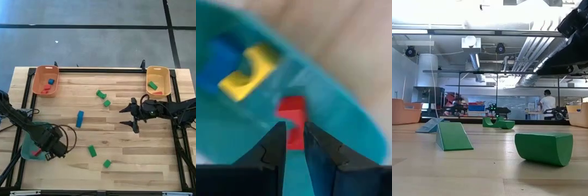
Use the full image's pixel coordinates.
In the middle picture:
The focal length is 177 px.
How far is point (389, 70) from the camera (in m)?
0.182
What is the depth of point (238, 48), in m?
0.193
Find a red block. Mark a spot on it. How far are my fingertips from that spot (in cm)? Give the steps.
Where the fingertips would meet: at (296, 130), depth ~ 11.0 cm
Red block: at (292, 111), depth ~ 18.8 cm
Ahead = object depth - fingertip depth = 18.8 - 11.0 = 7.8 cm
Right of the fingertips ~ 0.3 cm
Down from the fingertips ~ -0.7 cm
Total distance = sqrt(ahead**2 + right**2 + down**2) = sqrt(7.8**2 + 0.3**2 + (-0.7)**2) = 7.8 cm
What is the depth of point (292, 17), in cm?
17.5
